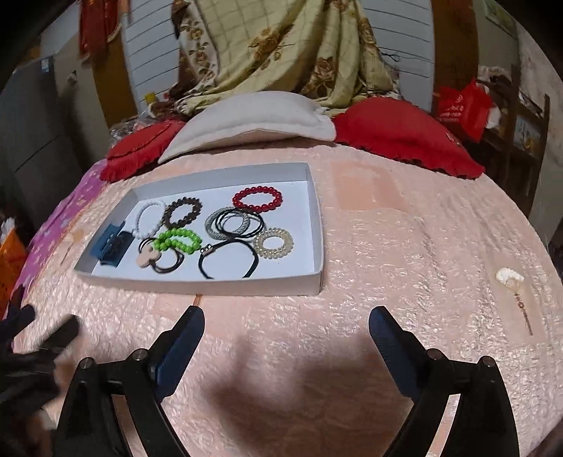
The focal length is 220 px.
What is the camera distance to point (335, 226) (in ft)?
0.825

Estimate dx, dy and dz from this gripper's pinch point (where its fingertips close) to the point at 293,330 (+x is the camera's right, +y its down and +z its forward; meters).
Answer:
(0.008, 0.031, 0.043)

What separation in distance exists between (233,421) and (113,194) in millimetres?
562

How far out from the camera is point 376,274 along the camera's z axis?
0.200 m

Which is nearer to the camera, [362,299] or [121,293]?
[362,299]

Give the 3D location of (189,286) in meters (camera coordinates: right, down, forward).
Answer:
(-0.089, 0.035, 0.190)

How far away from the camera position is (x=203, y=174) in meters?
0.324

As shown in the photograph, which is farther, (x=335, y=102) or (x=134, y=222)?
(x=335, y=102)

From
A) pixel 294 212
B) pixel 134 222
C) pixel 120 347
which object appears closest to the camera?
pixel 120 347

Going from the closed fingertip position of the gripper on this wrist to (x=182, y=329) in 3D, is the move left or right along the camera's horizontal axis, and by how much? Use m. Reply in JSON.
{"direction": "left", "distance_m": 0.046}

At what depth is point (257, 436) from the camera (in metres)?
0.112

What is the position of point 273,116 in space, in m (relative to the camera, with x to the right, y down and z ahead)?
(-0.020, -0.277, 0.393)

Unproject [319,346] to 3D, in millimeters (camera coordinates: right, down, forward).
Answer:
(29, 77, 159)

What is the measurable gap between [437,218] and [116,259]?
1.495ft

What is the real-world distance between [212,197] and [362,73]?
3.041 feet

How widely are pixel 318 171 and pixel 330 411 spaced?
0.333 meters

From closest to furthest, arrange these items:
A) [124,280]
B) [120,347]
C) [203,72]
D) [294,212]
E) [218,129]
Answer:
[120,347], [124,280], [294,212], [218,129], [203,72]

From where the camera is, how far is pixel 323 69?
2.220ft

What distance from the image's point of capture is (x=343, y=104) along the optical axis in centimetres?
80.9

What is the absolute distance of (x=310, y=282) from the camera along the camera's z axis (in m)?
0.176

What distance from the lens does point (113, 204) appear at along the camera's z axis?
37.9cm

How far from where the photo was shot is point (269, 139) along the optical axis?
443 millimetres

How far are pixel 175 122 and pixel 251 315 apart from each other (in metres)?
0.649

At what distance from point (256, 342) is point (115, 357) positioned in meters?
0.154

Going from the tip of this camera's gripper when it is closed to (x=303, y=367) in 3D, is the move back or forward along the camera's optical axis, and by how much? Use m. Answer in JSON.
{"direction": "forward", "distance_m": 0.020}

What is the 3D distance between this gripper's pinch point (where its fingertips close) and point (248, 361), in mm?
66
